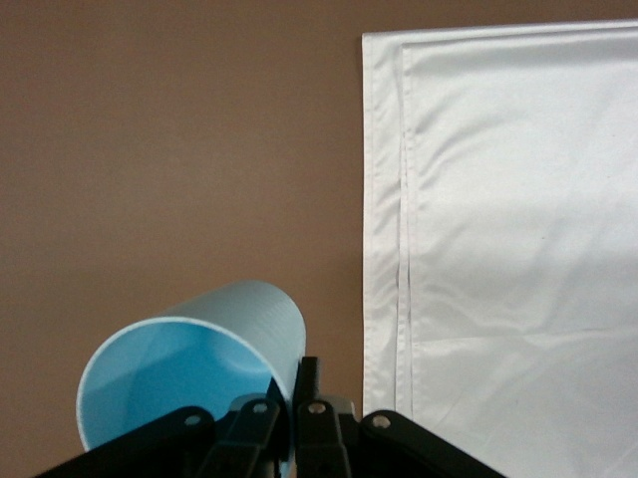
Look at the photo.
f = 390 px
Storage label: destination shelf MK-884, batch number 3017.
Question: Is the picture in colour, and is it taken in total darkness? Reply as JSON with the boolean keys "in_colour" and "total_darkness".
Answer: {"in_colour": true, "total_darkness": false}

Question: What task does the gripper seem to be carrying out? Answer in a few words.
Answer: Gripping a cup by its rim

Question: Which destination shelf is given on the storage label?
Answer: The destination shelf is MK-884.

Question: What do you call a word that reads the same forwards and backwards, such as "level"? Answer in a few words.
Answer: A palindrome

Question: Could you work out the distance between the blue cup near <190, 369> and the cloth near <518, 250>? (Unit: inches) Digits only.
Answer: 16.4

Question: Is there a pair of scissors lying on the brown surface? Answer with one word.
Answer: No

Question: Is distance camera to the blue cup near <190, 369> smaller than 20 in? Write 1 for yes and 0 for no.
Answer: 1

